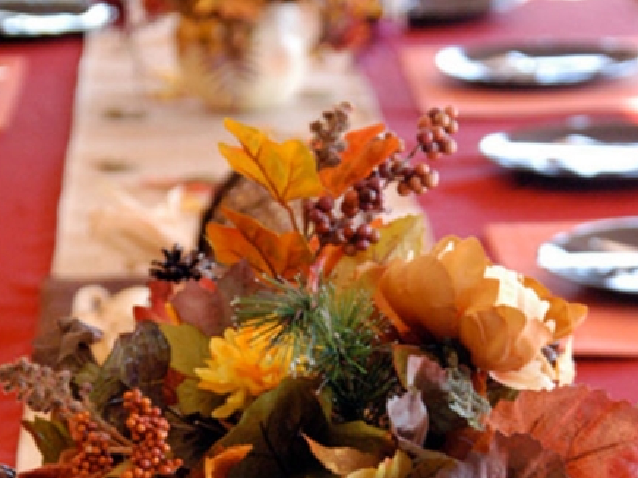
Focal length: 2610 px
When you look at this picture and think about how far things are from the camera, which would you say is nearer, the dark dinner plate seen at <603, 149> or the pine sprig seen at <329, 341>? The pine sprig
